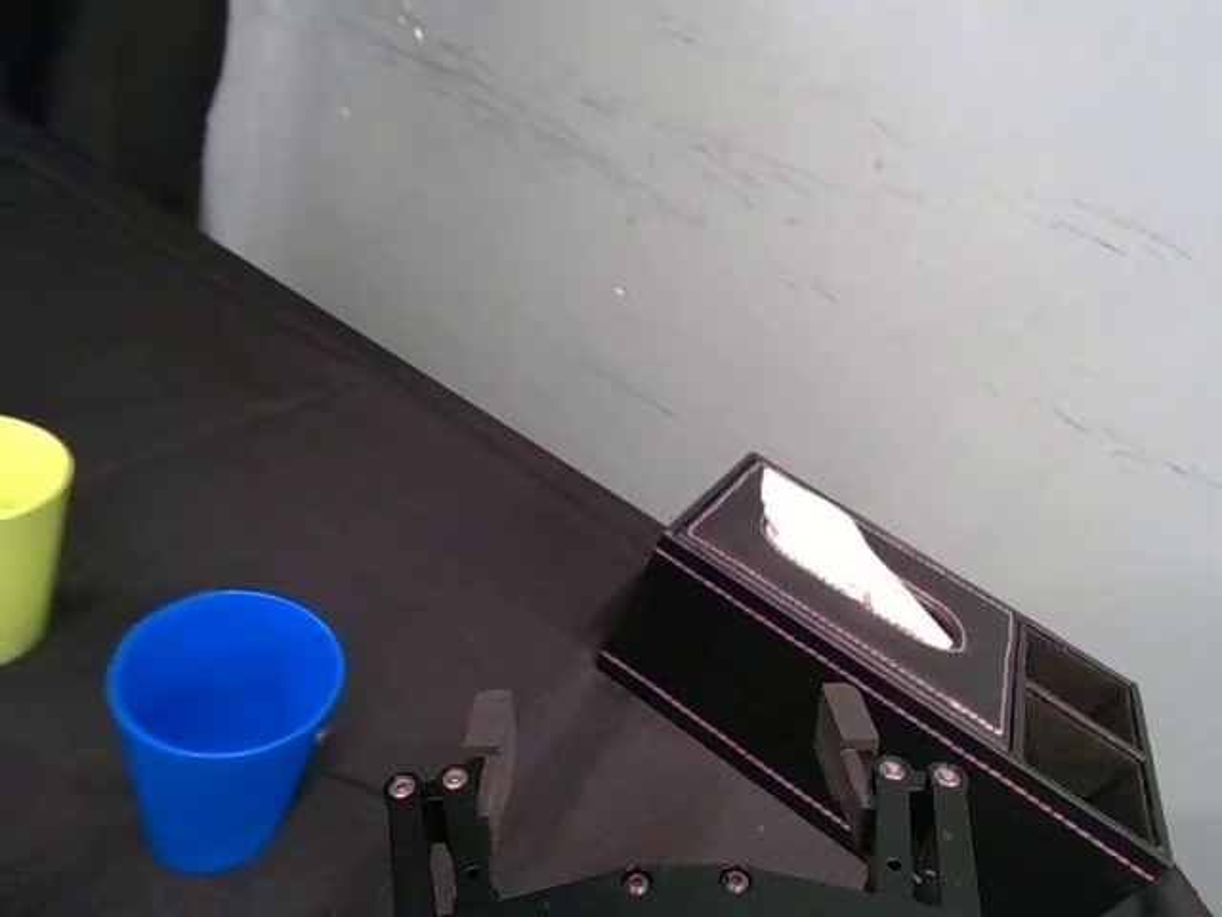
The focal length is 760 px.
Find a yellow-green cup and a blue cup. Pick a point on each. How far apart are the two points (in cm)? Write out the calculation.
Yellow-green cup: pixel (23, 537), depth ≈ 25.5 cm
Blue cup: pixel (220, 717), depth ≈ 27.4 cm
Gap in the image plane ≈ 8.9 cm
Depth gap = 27.4 - 25.5 = 1.9 cm
Total distance = √(gap in the image plane² + depth gap²) = √(8.9² + 1.9²) = 9.1 cm
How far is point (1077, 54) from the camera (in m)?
0.54
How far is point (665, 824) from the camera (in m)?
0.34
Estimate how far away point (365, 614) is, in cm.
37.2
